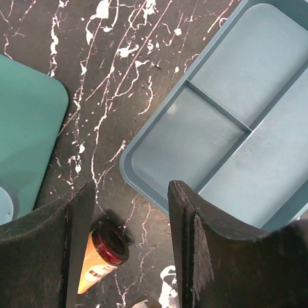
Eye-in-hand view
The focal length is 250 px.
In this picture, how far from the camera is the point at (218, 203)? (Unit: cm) 25.3cm
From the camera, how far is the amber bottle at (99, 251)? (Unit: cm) 22.8cm
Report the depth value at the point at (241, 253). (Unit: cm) 4.9cm
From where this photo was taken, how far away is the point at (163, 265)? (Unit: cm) 26.8cm
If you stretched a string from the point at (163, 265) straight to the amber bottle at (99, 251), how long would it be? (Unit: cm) 7.7cm
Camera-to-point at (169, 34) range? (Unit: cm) 24.8cm
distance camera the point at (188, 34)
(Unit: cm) 24.6cm
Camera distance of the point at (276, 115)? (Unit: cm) 24.0cm
